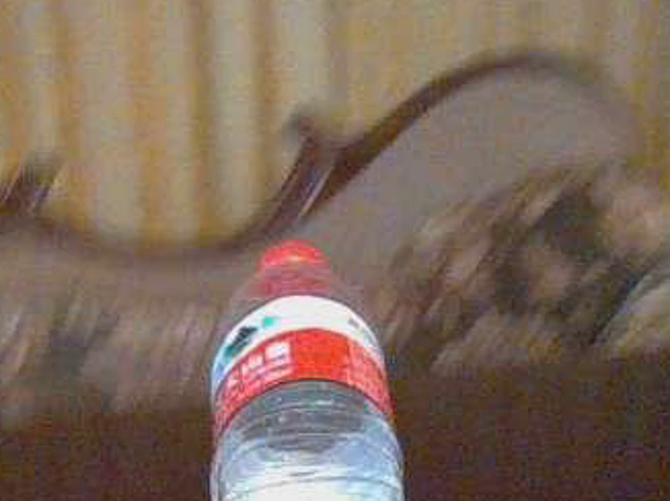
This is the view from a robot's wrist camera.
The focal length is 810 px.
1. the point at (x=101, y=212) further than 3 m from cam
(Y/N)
N
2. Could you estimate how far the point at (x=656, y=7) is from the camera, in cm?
It's roughly 258.2 cm from the lens.
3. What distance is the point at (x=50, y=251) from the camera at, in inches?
Depth: 63.3 in.
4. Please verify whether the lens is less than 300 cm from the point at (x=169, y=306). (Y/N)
Y
